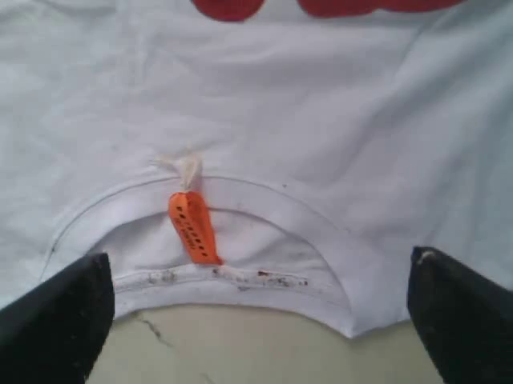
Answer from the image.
What's the grasp width for the orange tag (mm)? 17 millimeters
the depth at the orange tag (mm)? 202 millimeters
Checking: how far is the white T-shirt from my camera right now (mm)? 198 millimeters
